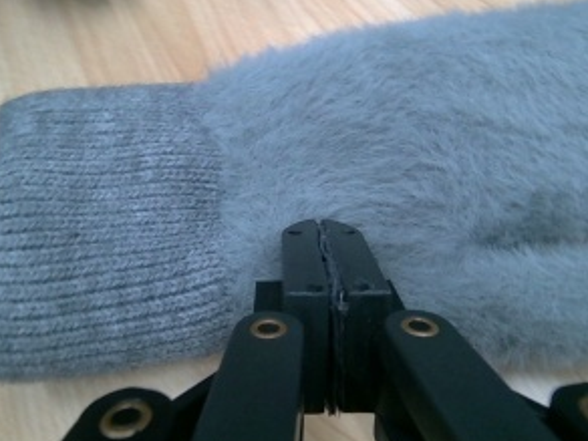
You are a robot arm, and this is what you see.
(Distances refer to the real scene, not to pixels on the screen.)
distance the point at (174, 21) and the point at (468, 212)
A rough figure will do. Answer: It comes to 14 centimetres.
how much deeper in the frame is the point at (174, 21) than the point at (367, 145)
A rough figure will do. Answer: I'd say 4 centimetres.
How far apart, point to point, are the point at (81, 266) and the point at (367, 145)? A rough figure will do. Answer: It comes to 8 centimetres.
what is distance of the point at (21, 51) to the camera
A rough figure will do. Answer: Around 17 centimetres.
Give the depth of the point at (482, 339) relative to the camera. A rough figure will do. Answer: The depth is 10 centimetres.
